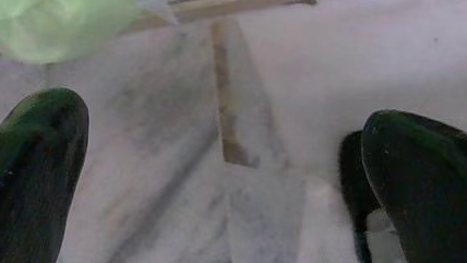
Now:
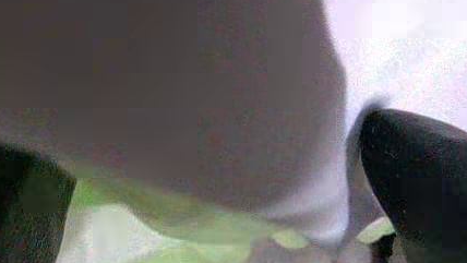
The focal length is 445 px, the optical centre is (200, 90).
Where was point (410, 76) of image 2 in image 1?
out of view
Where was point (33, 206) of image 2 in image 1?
on the gripper
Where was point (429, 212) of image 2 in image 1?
on the gripper
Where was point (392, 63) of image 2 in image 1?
out of view
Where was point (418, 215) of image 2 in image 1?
on the gripper
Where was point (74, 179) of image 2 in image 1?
out of view
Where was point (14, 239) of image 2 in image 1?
on the gripper
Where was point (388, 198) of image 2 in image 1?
on the gripper
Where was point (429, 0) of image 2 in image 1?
out of view
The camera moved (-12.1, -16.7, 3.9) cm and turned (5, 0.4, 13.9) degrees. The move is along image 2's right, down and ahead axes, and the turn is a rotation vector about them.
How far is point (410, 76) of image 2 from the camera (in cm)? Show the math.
In image 1: out of view, so can't triangulate
Depth by eye ≈ 10.3 cm
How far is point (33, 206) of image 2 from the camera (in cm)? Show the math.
In image 1: it moves with the camera, so can't triangulate
Depth by eye ≈ 7.3 cm
